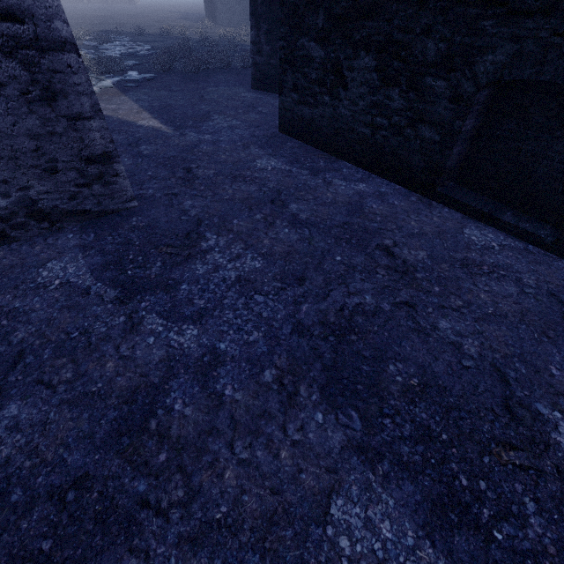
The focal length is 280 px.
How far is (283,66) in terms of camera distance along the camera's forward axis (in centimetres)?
503

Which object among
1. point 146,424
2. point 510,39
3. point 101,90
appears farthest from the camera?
point 101,90

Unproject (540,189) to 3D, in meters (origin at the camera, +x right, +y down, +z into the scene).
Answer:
(3.02, -1.08, 3.30)

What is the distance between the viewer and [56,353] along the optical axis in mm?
2191

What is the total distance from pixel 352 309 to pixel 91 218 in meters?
3.29

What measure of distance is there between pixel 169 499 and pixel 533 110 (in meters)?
4.80

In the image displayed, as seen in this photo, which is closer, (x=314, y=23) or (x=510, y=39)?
(x=510, y=39)

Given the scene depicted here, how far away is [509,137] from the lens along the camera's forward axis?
332cm

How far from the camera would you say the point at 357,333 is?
7.81ft

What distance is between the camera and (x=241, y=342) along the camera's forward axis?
7.54 feet

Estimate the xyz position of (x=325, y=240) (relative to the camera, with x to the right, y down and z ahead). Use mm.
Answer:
(509, -488, 3289)

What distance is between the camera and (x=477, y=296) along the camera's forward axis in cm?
271

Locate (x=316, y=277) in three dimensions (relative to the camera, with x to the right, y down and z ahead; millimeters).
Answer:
(352, -49, 2852)

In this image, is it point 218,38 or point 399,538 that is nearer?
point 399,538

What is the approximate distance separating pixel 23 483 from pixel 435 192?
489cm

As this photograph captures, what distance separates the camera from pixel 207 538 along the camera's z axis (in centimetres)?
147

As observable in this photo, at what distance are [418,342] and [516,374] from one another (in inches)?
28.3

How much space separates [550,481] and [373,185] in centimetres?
372

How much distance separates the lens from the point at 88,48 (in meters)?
13.7

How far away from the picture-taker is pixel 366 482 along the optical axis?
165 centimetres

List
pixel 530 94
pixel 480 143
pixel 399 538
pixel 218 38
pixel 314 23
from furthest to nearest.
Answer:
pixel 218 38 → pixel 314 23 → pixel 480 143 → pixel 530 94 → pixel 399 538

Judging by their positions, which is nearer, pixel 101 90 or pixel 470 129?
pixel 470 129

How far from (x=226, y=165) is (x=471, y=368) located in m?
4.32
